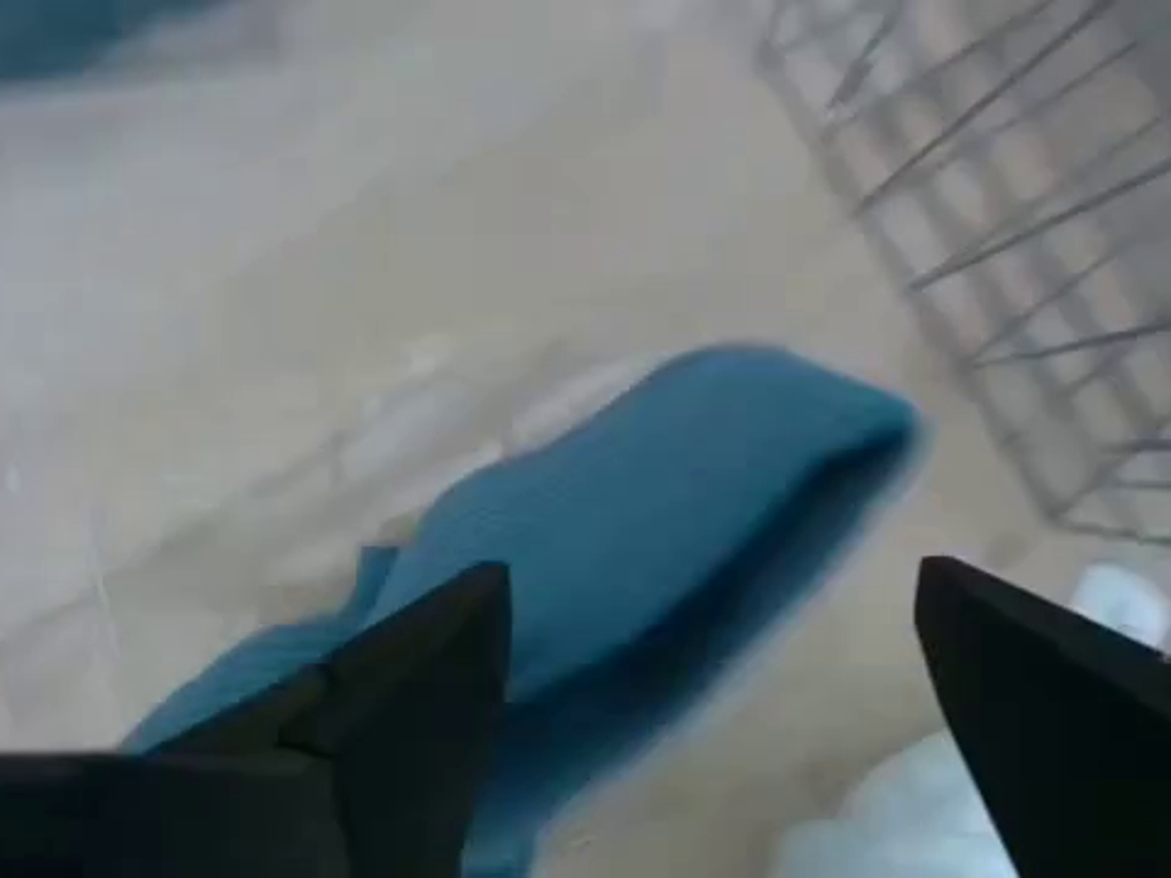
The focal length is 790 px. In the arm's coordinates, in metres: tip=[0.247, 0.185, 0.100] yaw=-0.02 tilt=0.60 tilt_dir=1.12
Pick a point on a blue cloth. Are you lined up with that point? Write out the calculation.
Blue cloth: pixel (637, 564)
Going straight down, the gripper lands at: (573, 589)
Offset right in the picture ≈ 0.018 m
Offset up in the picture ≈ 0.007 m
Picture right, in the arm's axes = (cos(yaw), sin(yaw)) = (cos(-0.02), sin(-0.02)) = (1.000, -0.020)
Picture up, in the arm's axes = (-sin(yaw), cos(yaw)) = (0.020, 1.000)
Move = offset right × picture right + offset up × picture up = 0.018 × (1.000, -0.020) + 0.007 × (0.020, 1.000) = (0.018, 0.007) m
New position = tip + move = (0.247, 0.185) + (0.018, 0.007) = (0.265, 0.192) m
Length of the move = √(0.018² + 0.007²) = 0.019 m
Lined up (within 0.02 m)? 0.019 < 0.02, so yes
